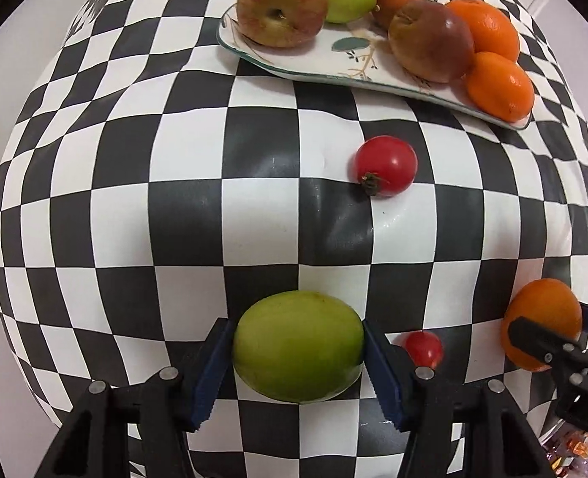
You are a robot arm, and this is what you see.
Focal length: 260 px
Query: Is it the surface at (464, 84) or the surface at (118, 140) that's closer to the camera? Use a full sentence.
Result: Out of the surface at (464, 84) and the surface at (118, 140), closest to the camera is the surface at (118, 140).
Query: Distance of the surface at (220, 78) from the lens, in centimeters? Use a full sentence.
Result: The camera sees the surface at (220, 78) at a depth of 12.4 cm.
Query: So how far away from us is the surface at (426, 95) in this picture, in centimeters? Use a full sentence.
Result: The surface at (426, 95) sits 11.9 cm from the camera.
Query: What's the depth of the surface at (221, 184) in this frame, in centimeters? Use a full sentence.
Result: The surface at (221, 184) lies at roughly 11.5 cm from the camera.
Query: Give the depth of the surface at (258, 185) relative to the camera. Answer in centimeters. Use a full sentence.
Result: From where the picture was taken, the surface at (258, 185) is about 11.6 cm away.
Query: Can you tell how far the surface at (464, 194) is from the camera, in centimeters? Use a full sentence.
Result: In this image, the depth of the surface at (464, 194) is roughly 11.6 cm.
